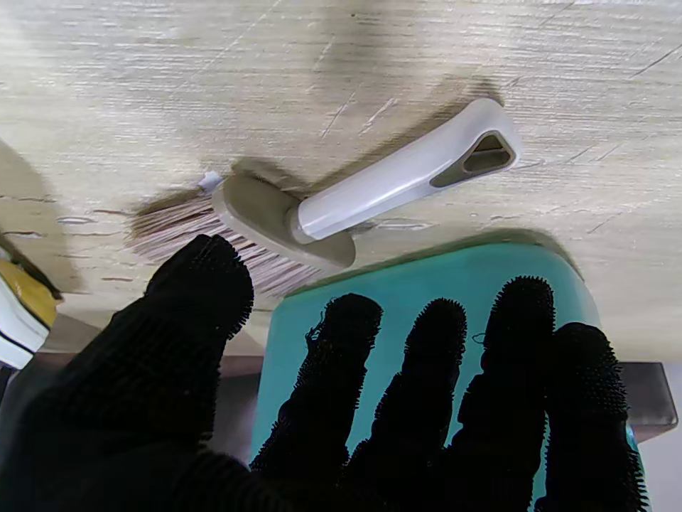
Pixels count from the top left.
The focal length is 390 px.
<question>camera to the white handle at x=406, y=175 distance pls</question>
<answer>14.2 centimeters.</answer>
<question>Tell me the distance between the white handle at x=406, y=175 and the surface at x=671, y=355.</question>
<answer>60.6 centimeters.</answer>
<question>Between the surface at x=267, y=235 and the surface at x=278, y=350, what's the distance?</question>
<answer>14.1 centimeters.</answer>
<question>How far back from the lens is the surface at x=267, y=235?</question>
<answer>17.0 centimeters.</answer>
